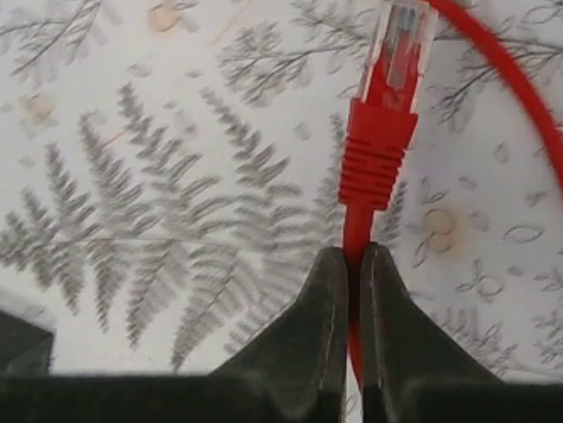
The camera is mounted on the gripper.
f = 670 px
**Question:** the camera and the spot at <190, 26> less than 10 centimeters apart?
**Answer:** No.

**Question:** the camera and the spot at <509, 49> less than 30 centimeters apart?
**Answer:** Yes.

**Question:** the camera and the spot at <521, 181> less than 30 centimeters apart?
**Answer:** Yes.

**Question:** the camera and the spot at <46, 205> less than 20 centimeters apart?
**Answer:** No.

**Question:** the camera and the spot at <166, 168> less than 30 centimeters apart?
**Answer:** Yes.

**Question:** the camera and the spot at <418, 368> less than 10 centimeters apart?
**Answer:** Yes.

